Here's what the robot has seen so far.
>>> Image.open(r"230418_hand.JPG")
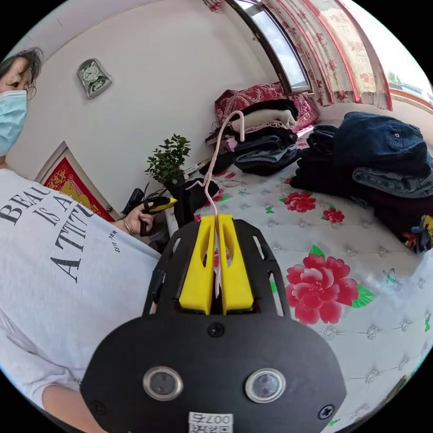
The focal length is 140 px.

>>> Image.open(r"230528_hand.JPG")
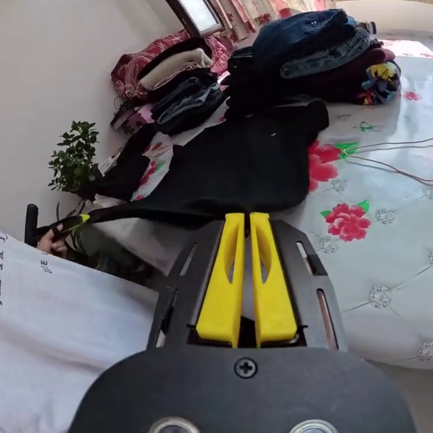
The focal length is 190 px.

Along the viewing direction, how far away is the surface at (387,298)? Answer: 192 mm from the camera.
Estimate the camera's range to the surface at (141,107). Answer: That's 1310 mm.
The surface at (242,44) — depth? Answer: Around 1509 mm.
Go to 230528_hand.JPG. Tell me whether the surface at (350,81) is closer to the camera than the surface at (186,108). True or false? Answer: true
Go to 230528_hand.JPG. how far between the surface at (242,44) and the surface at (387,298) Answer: I'd say 2293 mm.
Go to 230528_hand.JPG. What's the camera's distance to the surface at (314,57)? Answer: It's about 438 mm away.
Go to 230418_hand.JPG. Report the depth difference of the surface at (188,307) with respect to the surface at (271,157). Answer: Roughly -672 mm.
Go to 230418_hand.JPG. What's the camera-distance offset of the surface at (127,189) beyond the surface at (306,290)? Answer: 1145 mm more distance.
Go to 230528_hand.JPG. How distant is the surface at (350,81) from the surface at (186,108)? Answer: Somewhere around 738 mm.
